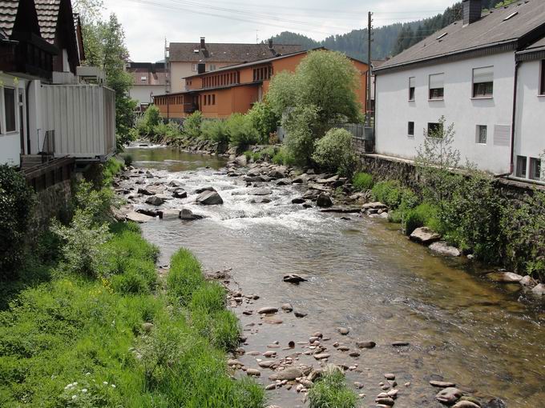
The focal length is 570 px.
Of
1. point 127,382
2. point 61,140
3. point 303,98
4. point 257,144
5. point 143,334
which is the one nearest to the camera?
point 127,382

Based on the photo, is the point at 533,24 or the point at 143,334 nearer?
the point at 143,334

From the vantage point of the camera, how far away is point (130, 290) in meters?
12.6

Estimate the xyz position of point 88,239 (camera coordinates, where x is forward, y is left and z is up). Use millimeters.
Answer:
(12672, 4097, -794)

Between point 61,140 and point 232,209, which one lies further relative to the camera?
point 232,209

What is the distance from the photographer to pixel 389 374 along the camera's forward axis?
999 cm

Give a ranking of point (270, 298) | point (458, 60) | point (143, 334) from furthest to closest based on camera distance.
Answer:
point (458, 60), point (270, 298), point (143, 334)

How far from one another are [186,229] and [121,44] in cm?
2082

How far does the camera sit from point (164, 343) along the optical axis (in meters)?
9.03

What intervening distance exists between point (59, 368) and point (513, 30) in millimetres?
19256

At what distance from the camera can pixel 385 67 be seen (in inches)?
1222

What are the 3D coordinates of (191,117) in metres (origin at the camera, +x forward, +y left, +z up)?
(68.62, 9.81, 10.49)

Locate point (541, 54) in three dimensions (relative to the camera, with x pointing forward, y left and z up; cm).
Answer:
(1789, -846, 470)

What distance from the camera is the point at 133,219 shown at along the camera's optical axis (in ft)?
74.7

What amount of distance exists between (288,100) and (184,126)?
3267 cm

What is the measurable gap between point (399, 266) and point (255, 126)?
34.5 m

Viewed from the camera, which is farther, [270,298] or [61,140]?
[61,140]

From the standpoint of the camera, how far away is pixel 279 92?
41062mm

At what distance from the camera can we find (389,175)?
2786cm

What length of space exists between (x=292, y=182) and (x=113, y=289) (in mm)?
22755

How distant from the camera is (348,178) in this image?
1273 inches

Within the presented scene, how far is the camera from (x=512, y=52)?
19.8 meters

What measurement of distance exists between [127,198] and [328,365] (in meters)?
19.6
